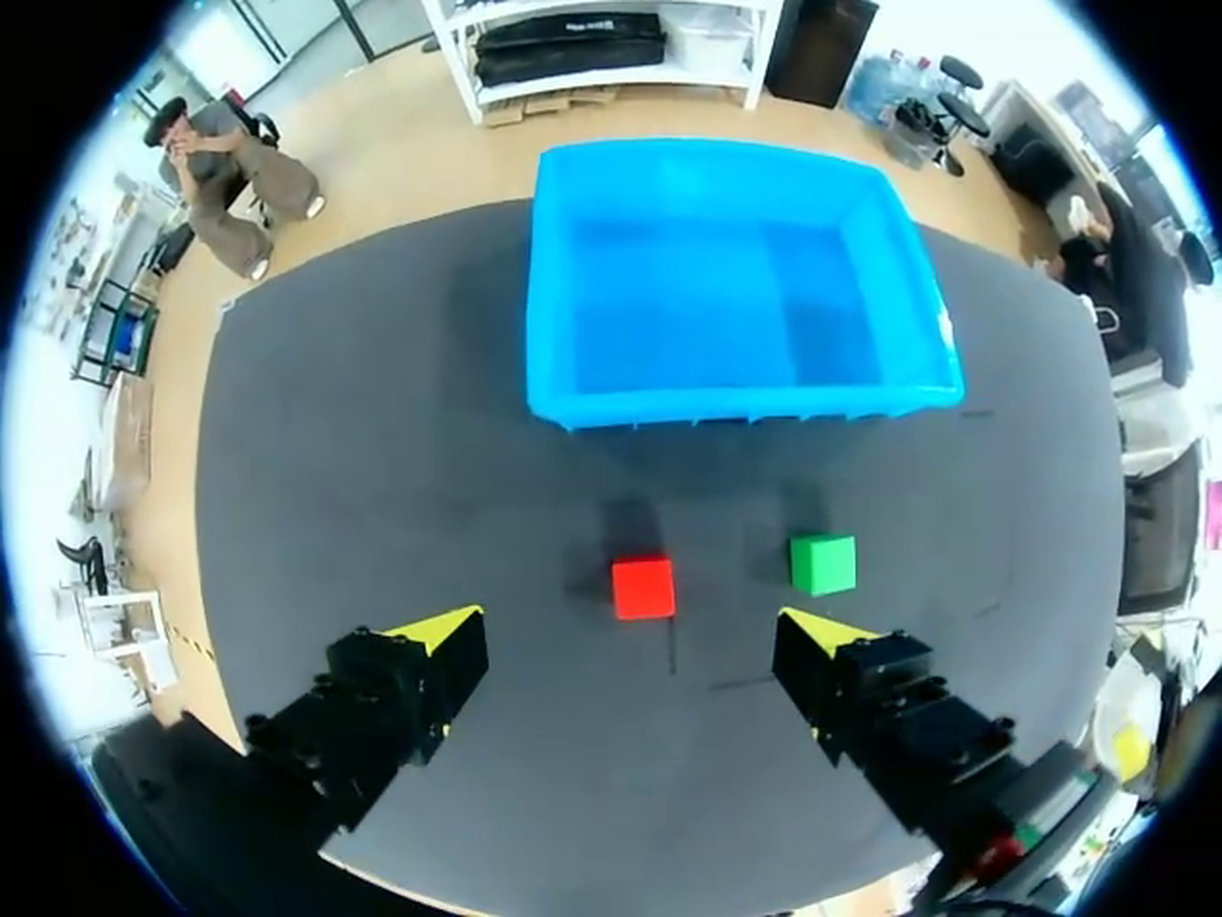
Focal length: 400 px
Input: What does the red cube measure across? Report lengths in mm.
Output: 32 mm
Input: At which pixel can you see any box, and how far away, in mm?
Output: (745, 405), 171 mm
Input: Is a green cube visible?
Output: yes
